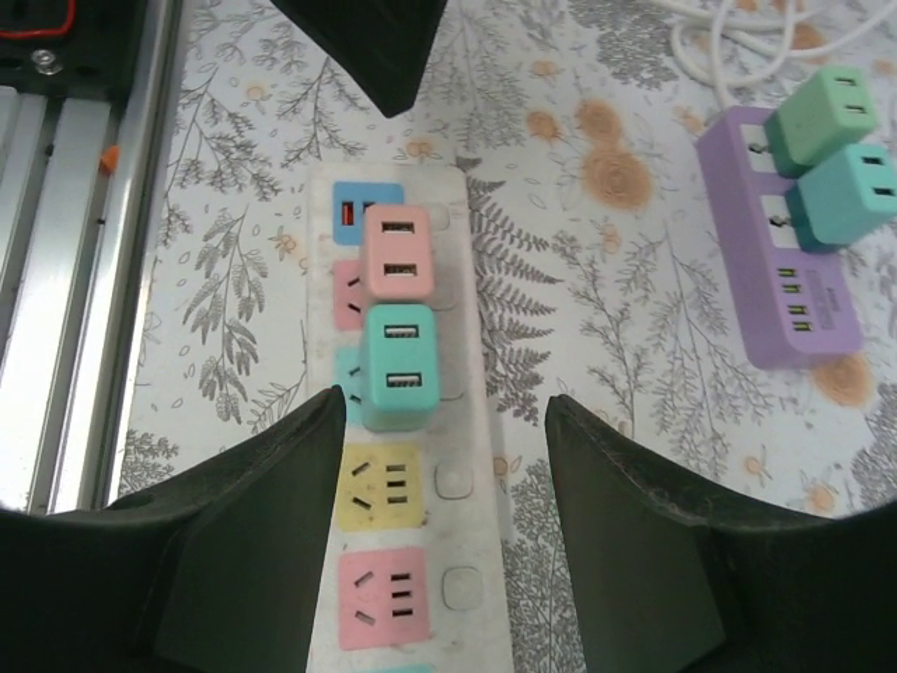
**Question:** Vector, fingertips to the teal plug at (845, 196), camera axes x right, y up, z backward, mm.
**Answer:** 201, 88, -126

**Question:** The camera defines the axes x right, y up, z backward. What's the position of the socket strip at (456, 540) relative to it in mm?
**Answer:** 2, -83, -222

